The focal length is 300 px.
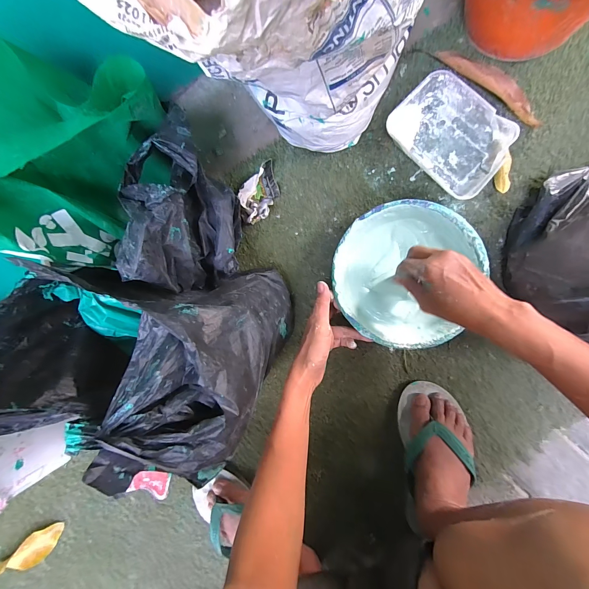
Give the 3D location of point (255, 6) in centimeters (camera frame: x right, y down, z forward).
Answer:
(-1.8, -13.2, 13.8)

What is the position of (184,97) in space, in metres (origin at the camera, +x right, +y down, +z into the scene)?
(-0.188, -0.338, 0.515)

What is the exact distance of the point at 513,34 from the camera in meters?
0.40

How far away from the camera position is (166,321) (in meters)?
0.29

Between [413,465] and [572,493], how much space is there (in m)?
0.24

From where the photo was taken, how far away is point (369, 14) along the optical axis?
0.24 metres

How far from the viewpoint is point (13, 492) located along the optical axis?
18.54 inches

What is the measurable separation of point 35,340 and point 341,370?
42.1 centimetres

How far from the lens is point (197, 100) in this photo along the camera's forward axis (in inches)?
20.41

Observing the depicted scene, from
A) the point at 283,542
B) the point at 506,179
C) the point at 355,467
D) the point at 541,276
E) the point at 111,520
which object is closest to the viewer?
the point at 283,542

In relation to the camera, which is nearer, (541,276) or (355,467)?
(541,276)

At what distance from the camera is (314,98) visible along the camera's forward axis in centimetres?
35.9

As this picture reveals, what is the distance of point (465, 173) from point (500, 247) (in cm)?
12.4

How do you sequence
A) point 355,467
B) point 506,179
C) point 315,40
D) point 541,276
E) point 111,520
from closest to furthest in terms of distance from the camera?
point 315,40 → point 541,276 → point 506,179 → point 355,467 → point 111,520

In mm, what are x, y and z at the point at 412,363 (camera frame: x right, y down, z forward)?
(189, 110, 479)

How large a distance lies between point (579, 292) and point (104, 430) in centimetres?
51.6

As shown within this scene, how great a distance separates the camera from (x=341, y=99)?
0.37 m

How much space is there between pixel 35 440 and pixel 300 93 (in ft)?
2.16

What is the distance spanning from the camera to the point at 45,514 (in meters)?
0.59

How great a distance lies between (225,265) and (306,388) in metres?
0.19

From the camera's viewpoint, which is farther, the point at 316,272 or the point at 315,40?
the point at 316,272

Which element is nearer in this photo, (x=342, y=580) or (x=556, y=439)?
(x=342, y=580)

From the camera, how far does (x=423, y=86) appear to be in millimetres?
435
